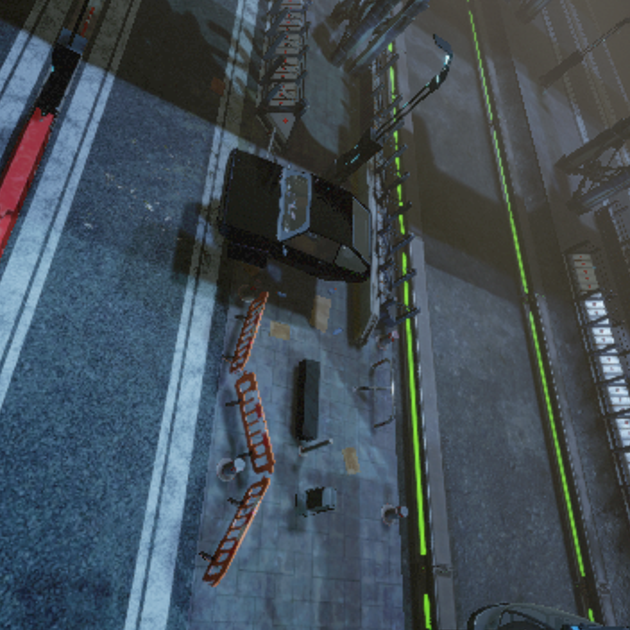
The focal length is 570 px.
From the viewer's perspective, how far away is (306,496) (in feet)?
40.4

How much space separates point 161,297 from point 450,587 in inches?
385

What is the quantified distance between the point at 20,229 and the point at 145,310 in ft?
9.47

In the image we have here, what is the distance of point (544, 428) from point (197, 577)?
14.0 meters

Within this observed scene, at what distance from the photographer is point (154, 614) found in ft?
33.7

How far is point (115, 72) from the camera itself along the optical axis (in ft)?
45.7

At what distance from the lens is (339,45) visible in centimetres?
1950

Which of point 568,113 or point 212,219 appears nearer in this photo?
point 212,219

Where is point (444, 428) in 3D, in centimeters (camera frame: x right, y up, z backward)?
(391, -332, -1766)

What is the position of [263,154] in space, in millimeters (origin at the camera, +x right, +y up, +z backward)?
(-1453, 4622, -15946)

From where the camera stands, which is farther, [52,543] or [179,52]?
[179,52]

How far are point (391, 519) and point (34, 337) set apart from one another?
8.73 metres

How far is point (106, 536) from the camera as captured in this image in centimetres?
1024

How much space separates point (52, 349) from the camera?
10.8m

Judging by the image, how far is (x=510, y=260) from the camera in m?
23.8

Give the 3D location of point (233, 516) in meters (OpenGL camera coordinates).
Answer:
(-1.58, -3.85, -11.68)

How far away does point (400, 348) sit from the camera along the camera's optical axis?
1780cm

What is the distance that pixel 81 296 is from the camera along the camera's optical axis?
37.5 ft

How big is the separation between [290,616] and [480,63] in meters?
28.1

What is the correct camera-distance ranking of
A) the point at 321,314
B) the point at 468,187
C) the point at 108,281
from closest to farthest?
the point at 108,281, the point at 321,314, the point at 468,187

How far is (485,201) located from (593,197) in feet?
17.9

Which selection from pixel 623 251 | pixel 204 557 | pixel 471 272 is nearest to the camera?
pixel 204 557

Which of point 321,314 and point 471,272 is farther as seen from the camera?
point 471,272
